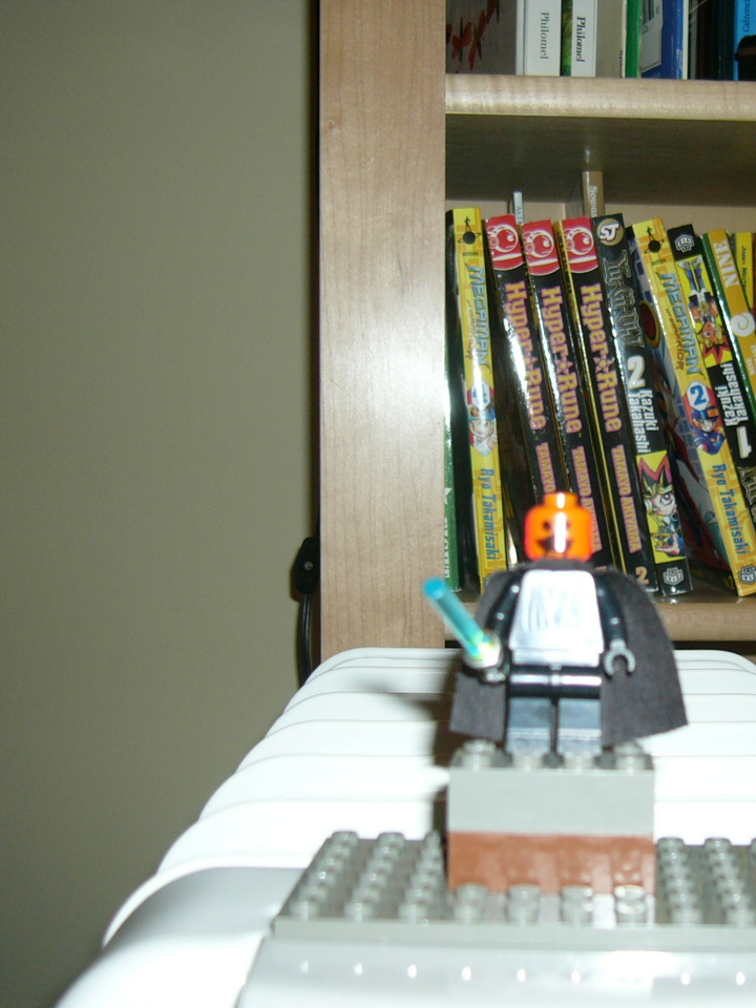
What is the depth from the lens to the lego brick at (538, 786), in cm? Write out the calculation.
Edges: (448, 787), (654, 787)
True span across the line of sight ≈ 3.3 cm
Span in the image = 654 − 448 = 206 px
Focal length ≈ 1470 px
Distance = focal length × true span / span in the image = 1470 × 3.3 / 206 = 23.5 cm
